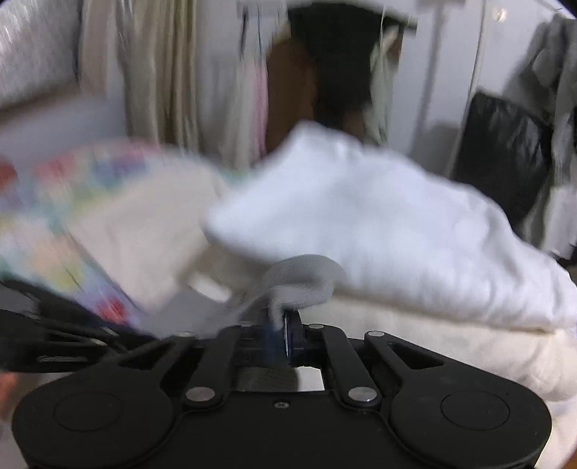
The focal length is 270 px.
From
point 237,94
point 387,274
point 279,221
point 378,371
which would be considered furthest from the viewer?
point 237,94

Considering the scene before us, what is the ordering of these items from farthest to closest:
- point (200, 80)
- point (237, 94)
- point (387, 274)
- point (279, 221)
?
1. point (200, 80)
2. point (237, 94)
3. point (279, 221)
4. point (387, 274)

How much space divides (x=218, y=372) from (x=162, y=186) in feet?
1.45

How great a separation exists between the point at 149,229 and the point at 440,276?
1.157ft

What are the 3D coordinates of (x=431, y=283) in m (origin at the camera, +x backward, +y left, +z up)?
(-0.154, -0.090, -0.030)

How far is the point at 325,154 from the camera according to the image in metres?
0.28

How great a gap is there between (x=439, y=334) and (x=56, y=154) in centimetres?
145.1

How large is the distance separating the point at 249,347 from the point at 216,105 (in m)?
1.41

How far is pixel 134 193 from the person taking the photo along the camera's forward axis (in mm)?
409

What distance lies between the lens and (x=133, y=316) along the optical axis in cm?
26.9

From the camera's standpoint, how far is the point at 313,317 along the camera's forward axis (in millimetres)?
191

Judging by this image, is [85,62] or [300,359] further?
[85,62]

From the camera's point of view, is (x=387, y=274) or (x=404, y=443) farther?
(x=387, y=274)

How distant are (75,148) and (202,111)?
2.272 feet

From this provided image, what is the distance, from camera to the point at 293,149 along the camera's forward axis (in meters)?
0.28

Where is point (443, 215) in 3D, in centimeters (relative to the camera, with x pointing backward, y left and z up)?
(-19.9, -12.7, 1.7)

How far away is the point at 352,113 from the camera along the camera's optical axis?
753 millimetres

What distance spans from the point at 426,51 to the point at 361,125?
1.520 feet

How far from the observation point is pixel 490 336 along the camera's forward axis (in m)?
0.15

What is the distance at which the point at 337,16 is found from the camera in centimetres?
60.6

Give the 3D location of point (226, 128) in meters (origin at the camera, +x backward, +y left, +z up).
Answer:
(-0.899, 0.214, 0.375)

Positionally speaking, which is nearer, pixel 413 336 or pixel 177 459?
pixel 177 459

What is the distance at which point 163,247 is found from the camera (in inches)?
13.13
